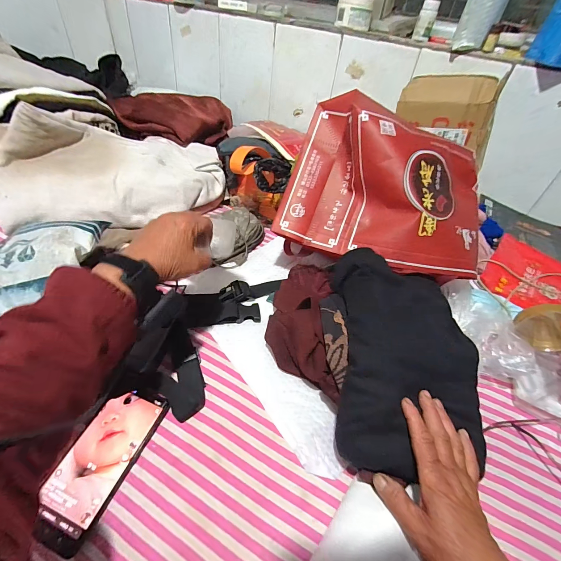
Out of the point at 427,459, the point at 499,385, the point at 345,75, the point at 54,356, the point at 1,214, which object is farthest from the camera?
the point at 345,75

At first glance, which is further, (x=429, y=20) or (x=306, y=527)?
(x=429, y=20)

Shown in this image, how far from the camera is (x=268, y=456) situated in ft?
1.20

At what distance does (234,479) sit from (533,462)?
1.249 ft

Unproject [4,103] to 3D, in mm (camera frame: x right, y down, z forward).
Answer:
(-525, -336, 559)

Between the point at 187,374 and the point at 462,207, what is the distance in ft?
1.67

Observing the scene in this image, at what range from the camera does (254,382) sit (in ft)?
1.40

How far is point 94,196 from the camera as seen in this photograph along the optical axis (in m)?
0.57

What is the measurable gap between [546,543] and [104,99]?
45.37 inches

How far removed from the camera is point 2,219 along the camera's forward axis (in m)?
0.53

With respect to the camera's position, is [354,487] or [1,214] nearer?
[354,487]

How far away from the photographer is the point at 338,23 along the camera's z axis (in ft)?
2.45

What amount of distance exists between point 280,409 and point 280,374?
5.2 centimetres

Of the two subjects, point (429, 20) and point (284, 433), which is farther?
point (429, 20)

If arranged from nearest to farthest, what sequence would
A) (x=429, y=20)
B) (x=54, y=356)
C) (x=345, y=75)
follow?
(x=54, y=356) → (x=429, y=20) → (x=345, y=75)

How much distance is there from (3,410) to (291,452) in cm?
29.0

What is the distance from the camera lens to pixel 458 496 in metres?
0.27

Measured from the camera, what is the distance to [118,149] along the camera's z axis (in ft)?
2.15

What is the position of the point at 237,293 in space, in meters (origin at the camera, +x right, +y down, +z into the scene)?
(-0.076, 0.022, 0.519)

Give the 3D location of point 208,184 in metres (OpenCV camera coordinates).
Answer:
(-0.170, -0.227, 0.694)

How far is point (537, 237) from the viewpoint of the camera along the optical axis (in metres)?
0.70

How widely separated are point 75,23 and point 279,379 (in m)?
1.34

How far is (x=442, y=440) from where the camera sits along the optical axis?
310 millimetres
